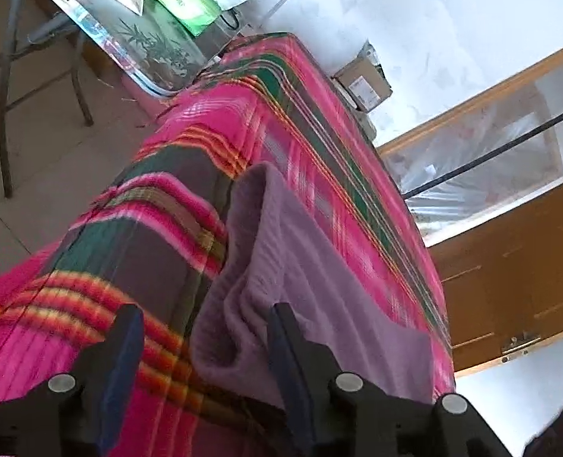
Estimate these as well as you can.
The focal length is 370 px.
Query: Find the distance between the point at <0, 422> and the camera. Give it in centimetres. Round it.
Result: roughly 6 centimeters
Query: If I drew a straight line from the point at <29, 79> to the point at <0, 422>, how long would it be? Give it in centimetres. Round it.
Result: roughly 111 centimeters
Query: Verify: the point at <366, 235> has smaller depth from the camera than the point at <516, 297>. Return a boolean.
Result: true
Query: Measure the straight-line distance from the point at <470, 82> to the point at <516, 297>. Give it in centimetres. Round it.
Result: roughly 94 centimeters
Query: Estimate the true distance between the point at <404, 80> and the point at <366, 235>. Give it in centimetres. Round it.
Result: roughly 126 centimeters
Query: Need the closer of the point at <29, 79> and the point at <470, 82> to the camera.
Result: the point at <29, 79>
